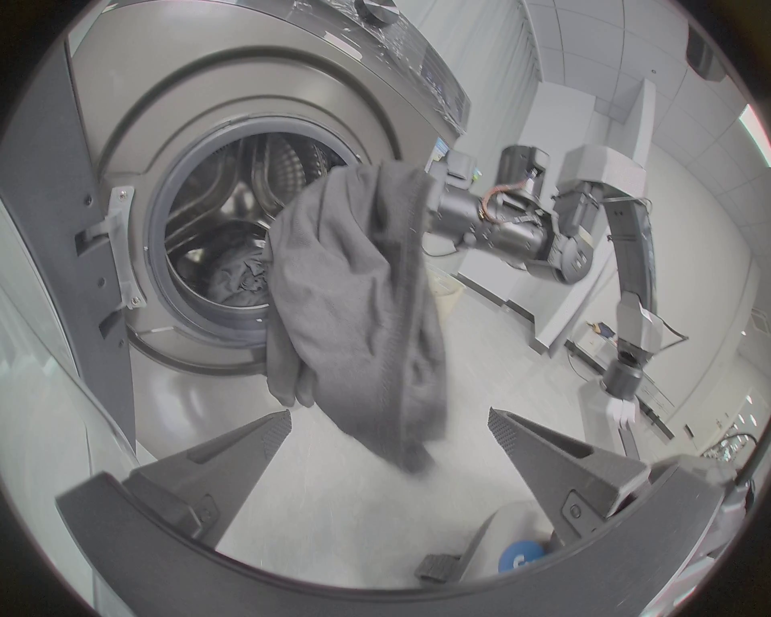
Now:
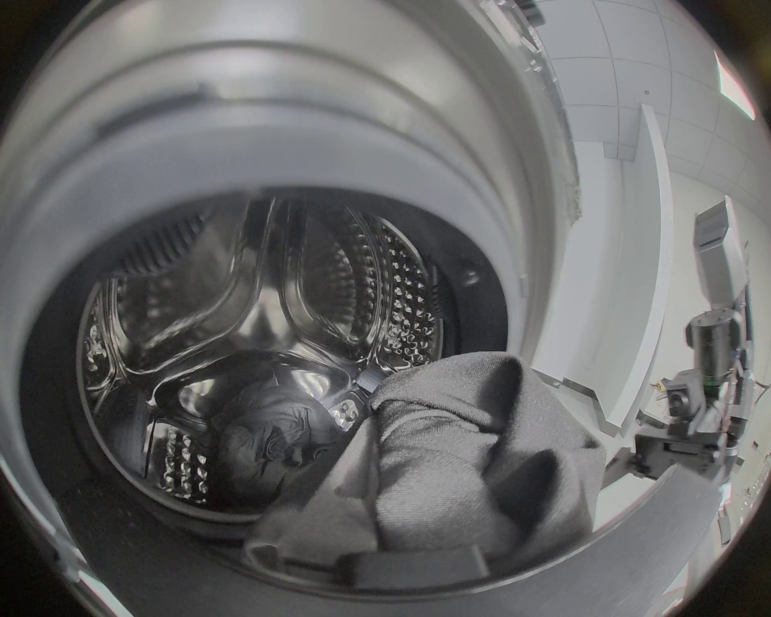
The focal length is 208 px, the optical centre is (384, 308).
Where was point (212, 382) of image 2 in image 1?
[201, 251]
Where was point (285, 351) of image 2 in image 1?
[254, 222]
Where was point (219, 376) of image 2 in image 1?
[206, 245]
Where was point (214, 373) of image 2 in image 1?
[203, 243]
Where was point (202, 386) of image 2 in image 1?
[195, 255]
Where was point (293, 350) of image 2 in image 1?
[259, 221]
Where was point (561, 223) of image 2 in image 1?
[413, 136]
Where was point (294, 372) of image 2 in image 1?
[258, 241]
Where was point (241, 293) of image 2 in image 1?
[224, 183]
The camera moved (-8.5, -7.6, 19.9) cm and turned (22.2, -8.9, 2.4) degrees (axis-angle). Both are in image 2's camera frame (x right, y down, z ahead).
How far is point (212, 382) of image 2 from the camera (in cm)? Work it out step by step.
Match in image 1: (201, 251)
Lens distortion: too large to triangulate
Estimated depth ≈ 27.4 cm
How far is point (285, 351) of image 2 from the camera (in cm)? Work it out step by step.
Match in image 1: (254, 222)
Lens distortion: too large to triangulate
Estimated depth ≈ 32.7 cm
